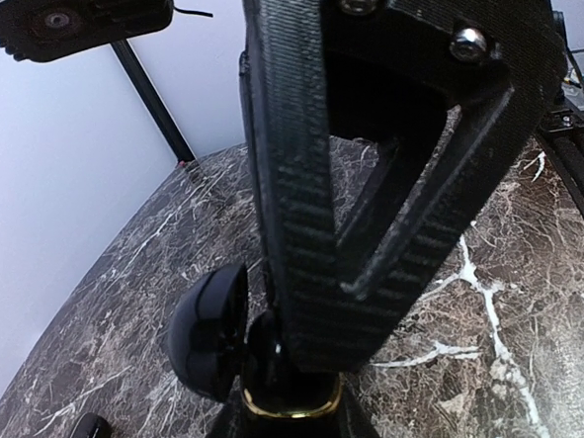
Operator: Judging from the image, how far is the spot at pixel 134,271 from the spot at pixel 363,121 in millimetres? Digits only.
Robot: 451
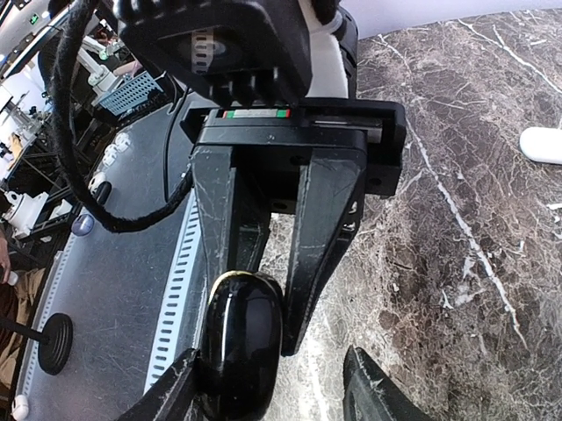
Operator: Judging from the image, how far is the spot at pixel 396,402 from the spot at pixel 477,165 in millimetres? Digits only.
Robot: 281
